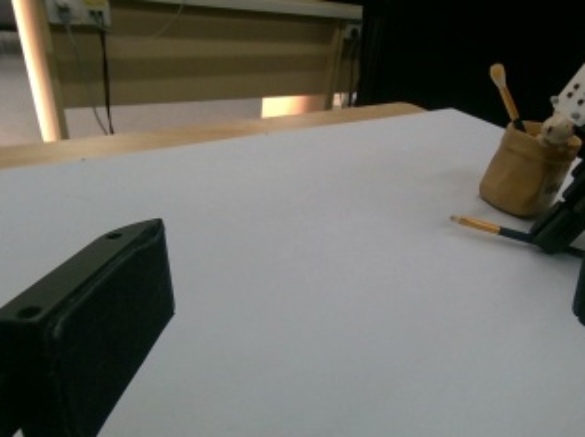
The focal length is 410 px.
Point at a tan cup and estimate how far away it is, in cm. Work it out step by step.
Position in the image: (529, 166)
Endpoints: (494, 152), (561, 183)
Apparent size = √((561 - 494)² + (183 - 152)²) = 74 px
Real size ≈ 6.9 cm
Depth = focal length · real size / apparent size = 410 · 6.9 / 74 = 38.2 cm
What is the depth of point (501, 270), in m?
0.324
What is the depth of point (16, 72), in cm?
253.5
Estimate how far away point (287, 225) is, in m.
0.330
